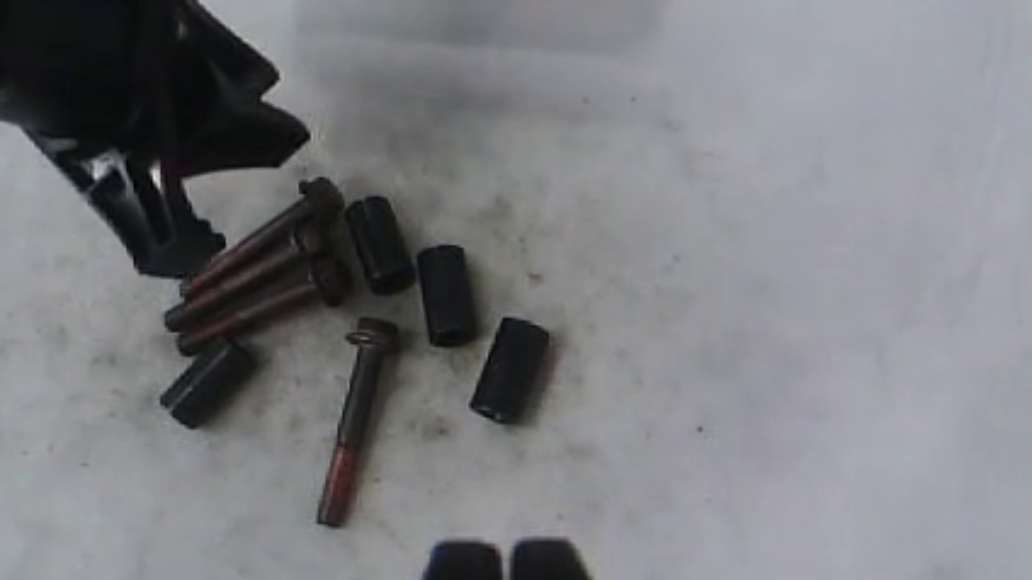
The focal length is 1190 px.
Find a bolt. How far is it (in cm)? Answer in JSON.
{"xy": [375, 338], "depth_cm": 42.5}
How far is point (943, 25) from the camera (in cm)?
40.9
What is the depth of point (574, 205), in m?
0.432
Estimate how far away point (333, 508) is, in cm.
41.4
